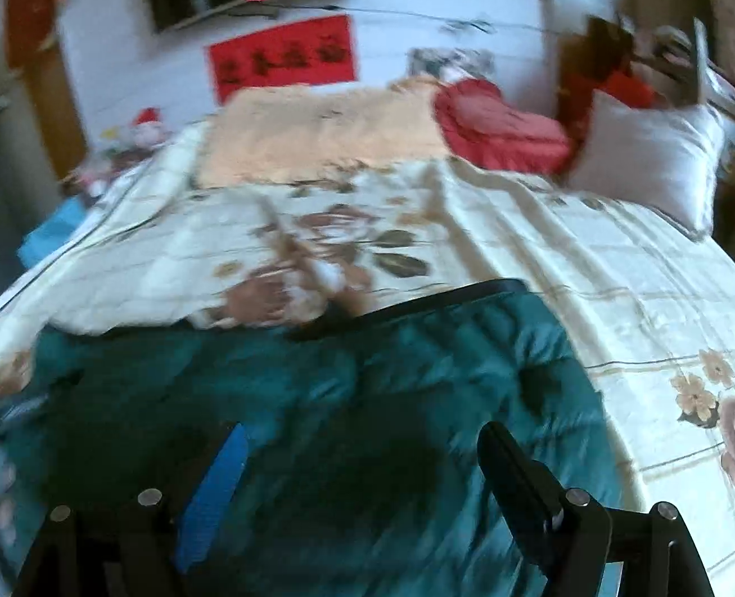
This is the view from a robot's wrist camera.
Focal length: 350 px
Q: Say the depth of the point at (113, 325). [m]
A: 0.349
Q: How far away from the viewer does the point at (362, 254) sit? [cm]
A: 39.0
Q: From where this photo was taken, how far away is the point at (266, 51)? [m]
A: 0.884
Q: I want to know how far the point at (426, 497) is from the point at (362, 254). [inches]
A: 12.1
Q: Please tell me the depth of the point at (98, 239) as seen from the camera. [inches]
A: 24.4
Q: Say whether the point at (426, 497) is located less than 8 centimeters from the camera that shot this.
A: No.
